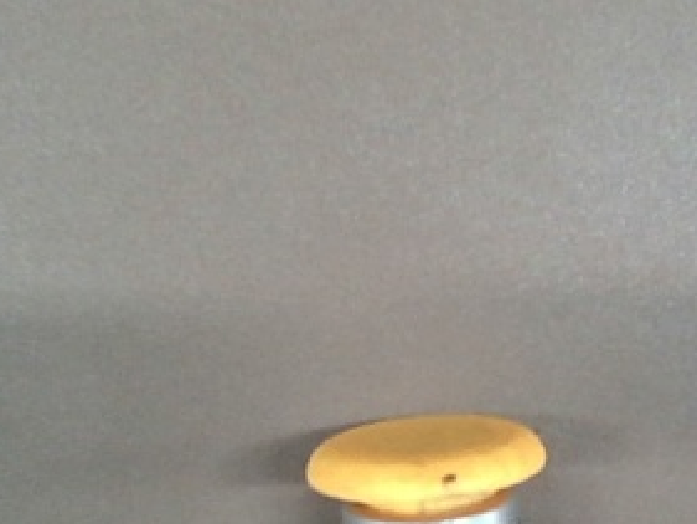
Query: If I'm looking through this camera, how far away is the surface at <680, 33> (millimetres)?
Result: 173 mm or so.
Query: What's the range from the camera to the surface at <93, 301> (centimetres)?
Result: Estimated at 17.3 cm.
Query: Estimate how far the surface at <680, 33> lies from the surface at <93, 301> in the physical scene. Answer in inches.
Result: Somewhere around 4.5 in.
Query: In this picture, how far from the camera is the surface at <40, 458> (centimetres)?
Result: It's roughly 17.2 cm from the lens.
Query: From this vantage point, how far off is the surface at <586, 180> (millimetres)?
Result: 173 mm from the camera.
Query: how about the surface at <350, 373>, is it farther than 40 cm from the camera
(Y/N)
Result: N.
